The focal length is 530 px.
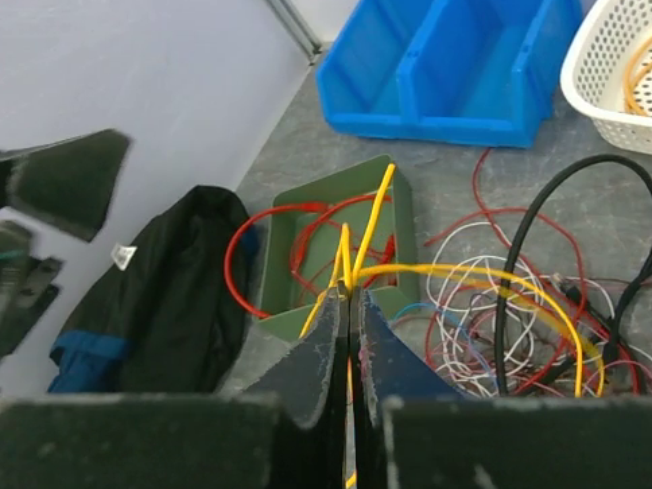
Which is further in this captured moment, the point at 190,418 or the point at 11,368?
the point at 11,368

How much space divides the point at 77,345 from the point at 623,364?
61.6cm

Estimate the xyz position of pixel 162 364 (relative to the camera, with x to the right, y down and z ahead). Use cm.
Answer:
(-20.2, 14.8, 67.1)

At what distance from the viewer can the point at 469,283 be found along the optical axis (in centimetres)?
56.3

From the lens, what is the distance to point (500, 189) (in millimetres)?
609

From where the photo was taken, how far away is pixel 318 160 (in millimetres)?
814

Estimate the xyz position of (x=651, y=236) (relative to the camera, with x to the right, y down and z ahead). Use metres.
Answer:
(0.316, -0.008, 0.489)

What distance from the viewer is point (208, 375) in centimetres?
67.9

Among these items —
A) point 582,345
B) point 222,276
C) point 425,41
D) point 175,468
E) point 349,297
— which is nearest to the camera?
point 175,468

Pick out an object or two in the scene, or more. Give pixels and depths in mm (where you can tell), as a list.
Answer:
- yellow cable (472, 282)
- green tray (322, 218): 731 mm

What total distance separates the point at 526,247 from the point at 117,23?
650 millimetres

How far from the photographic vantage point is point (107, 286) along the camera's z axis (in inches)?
29.23

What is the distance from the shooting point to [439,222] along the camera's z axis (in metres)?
0.634

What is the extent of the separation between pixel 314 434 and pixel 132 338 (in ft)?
2.218

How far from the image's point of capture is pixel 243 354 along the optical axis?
0.701 meters

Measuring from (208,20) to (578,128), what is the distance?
0.614 m

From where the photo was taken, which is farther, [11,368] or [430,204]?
[11,368]

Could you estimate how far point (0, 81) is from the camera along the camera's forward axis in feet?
2.254
